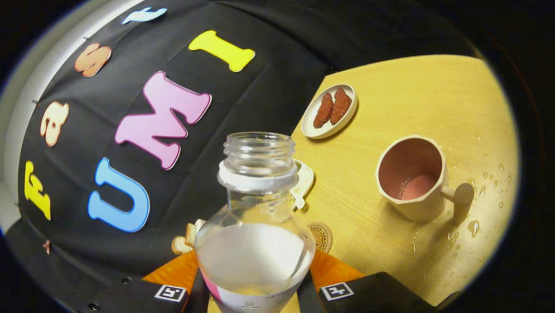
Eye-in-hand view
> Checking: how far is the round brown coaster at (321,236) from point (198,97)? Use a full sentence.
The real-world distance between the round brown coaster at (321,236) and point (198,97) is approximately 645 mm.
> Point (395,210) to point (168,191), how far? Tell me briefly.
The distance from point (395,210) to point (168,191) is 685 mm.
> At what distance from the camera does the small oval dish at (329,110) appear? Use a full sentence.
The small oval dish at (329,110) appears at a camera distance of 497 mm.
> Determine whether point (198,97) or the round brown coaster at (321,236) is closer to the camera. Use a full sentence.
Of the two, point (198,97) and the round brown coaster at (321,236), the one nearest the camera is the round brown coaster at (321,236).
